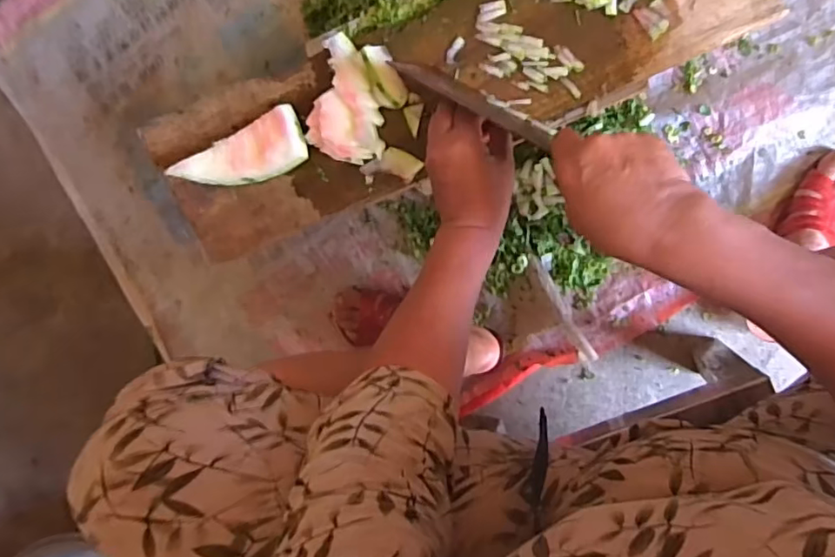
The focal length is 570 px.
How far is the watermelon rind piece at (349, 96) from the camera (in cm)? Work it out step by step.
Edges: (350, 40), (325, 154)
Physical size ≈ 11.2 cm
Size in pixels = √((350 − 325)² + (154 − 40)²) = 117 px
Depth = focal length × physical size / size in pixels = 570 × 11.2 / 117 = 54.6 cm
